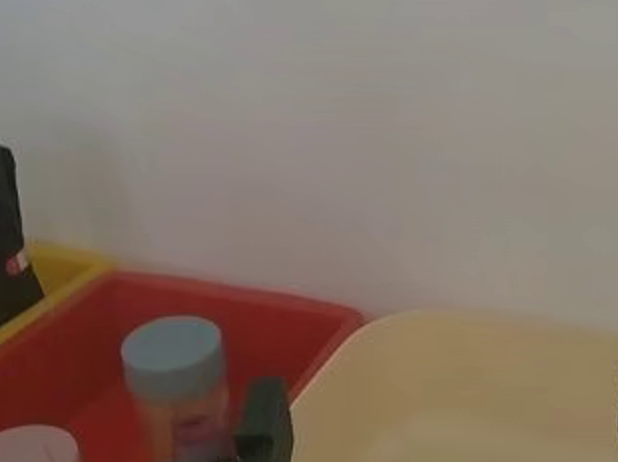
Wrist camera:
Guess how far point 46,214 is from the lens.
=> 0.569 meters
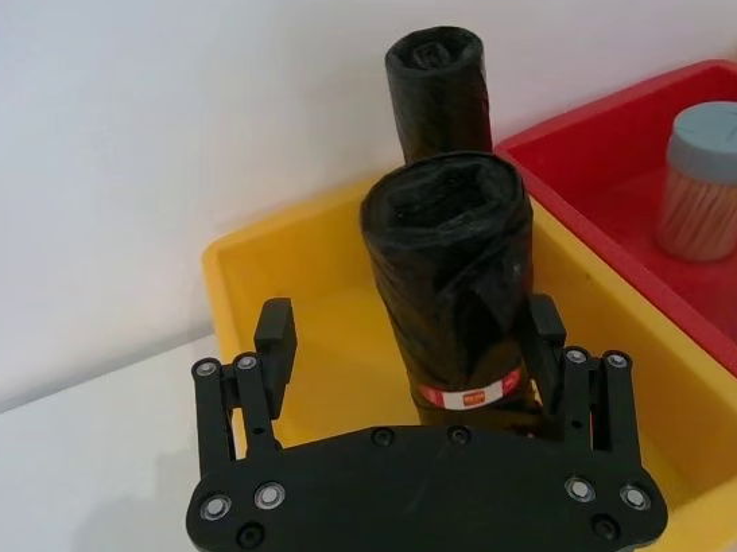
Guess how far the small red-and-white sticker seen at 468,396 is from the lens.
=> 0.180 meters
